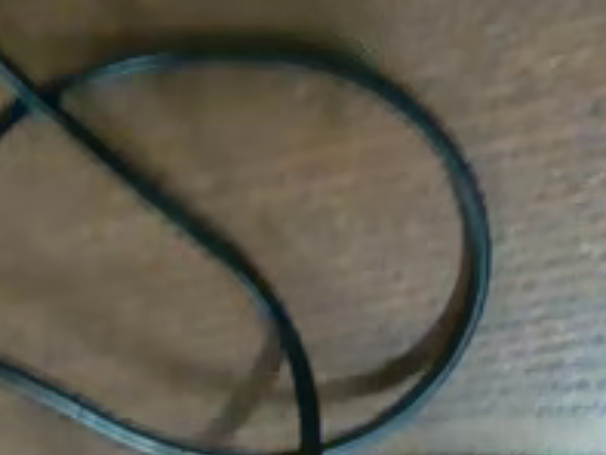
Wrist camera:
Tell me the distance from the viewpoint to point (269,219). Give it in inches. 6.7 inches
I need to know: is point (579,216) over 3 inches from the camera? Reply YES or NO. YES
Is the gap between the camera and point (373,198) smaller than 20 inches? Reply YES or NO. YES
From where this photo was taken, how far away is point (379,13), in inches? 6.4 inches
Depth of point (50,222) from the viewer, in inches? 6.7 inches
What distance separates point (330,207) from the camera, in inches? 6.6 inches
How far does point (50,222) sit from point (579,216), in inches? 3.5 inches
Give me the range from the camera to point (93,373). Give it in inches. 6.9 inches
